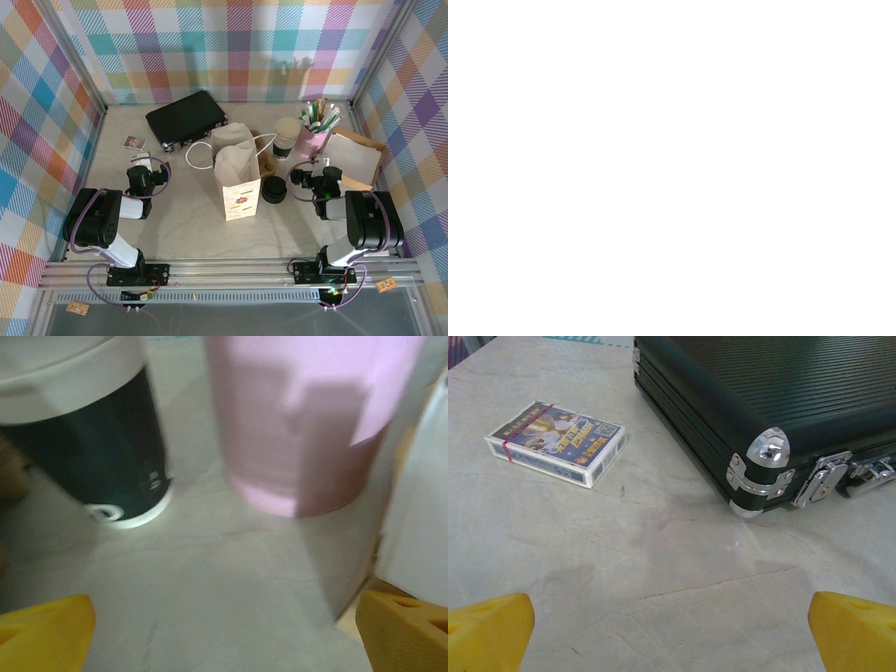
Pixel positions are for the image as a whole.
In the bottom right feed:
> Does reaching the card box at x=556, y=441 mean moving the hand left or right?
Left, as far as I can tell.
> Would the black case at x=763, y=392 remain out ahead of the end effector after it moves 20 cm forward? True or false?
False.
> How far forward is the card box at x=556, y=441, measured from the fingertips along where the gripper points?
Looks like 139 mm.
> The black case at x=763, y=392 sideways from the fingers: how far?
60 mm to the right, more or less.
